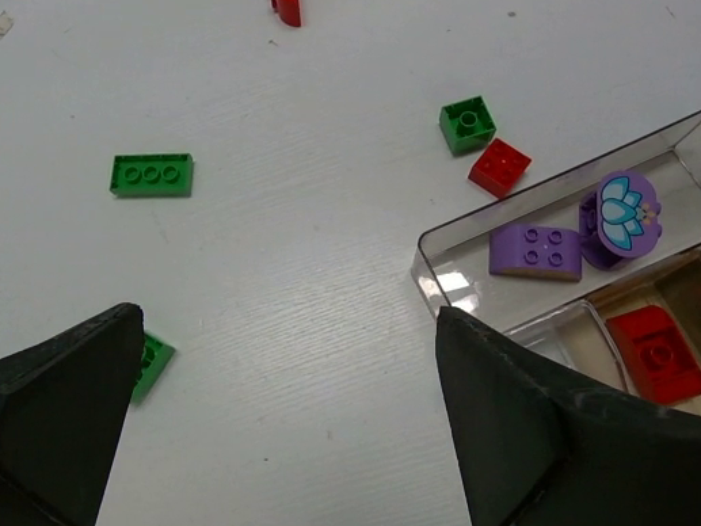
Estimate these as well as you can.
Input: Estimate the distance that separates the long green brick seen at [157, 354] and the small green brick seen at [140, 175].
[A] 6.9 cm
[B] 14.8 cm
[C] 3.2 cm
[D] 1.5 cm
Output: [B] 14.8 cm
Input: Check the length of the small green brick seen at [140, 175].
[A] 11.2 cm
[B] 4.1 cm
[C] 6.8 cm
[D] 2.5 cm
Output: [C] 6.8 cm
